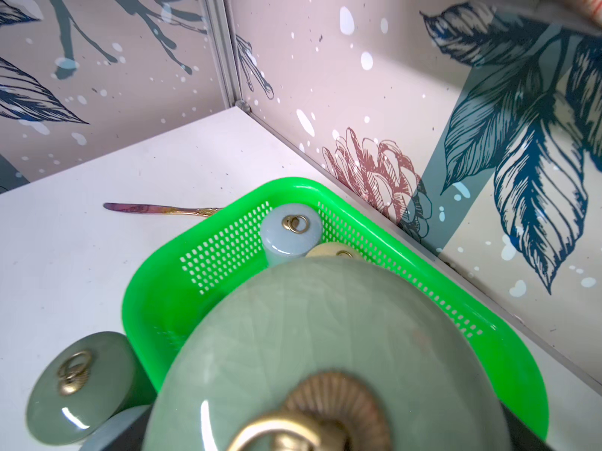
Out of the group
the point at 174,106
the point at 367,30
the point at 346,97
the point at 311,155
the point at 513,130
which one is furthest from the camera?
the point at 174,106

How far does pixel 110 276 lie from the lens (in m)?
0.398

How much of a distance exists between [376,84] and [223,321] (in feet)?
1.385

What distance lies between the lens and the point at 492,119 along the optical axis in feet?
0.951

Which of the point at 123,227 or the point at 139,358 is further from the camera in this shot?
the point at 123,227

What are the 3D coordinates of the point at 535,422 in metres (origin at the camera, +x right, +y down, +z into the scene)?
(0.195, 0.153, 0.193)

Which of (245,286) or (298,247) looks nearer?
(245,286)

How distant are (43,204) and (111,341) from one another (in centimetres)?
37.6

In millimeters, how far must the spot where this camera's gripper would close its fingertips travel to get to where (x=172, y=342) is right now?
228

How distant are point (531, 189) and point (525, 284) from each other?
0.139 m

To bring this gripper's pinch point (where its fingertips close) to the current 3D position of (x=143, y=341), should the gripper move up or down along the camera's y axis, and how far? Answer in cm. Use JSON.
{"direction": "down", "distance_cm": 4.8}

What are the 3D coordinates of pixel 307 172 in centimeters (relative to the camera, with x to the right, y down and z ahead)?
(1.7, -10.4, 53.0)

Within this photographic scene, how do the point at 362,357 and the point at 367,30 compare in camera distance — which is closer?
the point at 362,357

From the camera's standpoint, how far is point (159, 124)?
2.162 feet

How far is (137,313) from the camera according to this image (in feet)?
0.863

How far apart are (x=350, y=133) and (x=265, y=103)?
0.277m

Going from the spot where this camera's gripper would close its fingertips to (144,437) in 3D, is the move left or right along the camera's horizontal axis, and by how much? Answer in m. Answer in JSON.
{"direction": "left", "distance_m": 0.044}

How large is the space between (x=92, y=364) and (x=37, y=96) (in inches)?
20.39

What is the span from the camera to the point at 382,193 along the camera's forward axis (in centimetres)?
47.3

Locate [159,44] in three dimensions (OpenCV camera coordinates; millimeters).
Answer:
(-299, -360, 568)

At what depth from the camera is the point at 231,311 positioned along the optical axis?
0.067m

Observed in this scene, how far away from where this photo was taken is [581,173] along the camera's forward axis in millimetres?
248

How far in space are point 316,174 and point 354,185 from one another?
0.081 m

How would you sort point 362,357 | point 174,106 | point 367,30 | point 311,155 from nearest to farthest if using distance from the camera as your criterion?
point 362,357 < point 367,30 < point 311,155 < point 174,106

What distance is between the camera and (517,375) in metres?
0.220

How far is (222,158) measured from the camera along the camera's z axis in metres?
0.560

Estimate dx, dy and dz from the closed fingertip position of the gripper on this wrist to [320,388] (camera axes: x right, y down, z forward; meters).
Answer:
(-0.006, -0.018, -0.043)
